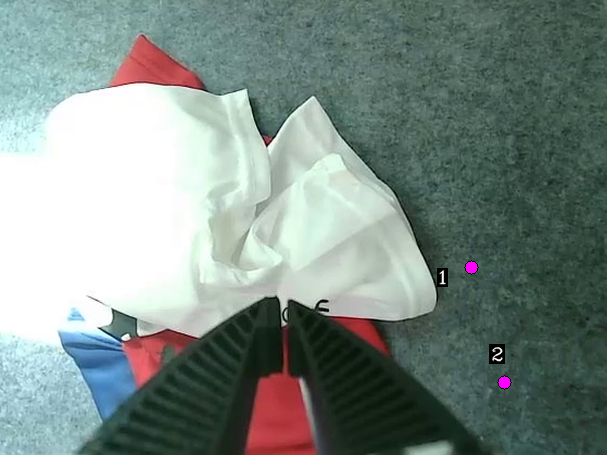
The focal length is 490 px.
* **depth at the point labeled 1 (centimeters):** 30.4
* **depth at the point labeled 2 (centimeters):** 28.9
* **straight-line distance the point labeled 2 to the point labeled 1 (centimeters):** 7.0
